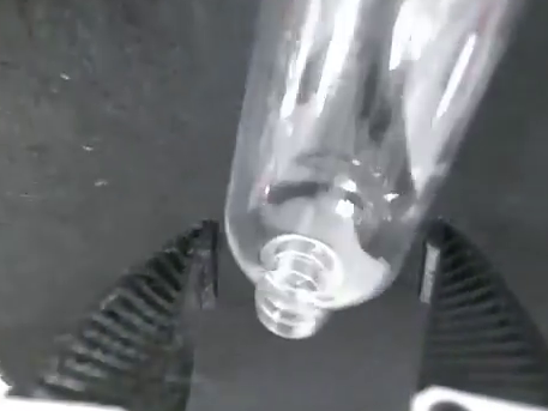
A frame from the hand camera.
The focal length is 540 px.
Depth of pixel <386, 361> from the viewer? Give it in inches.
7.0
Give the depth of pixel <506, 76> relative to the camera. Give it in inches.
4.5
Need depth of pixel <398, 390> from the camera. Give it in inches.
7.2
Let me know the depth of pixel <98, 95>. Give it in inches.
5.4
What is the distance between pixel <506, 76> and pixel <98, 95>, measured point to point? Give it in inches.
3.8
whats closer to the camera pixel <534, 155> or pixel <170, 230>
pixel <534, 155>
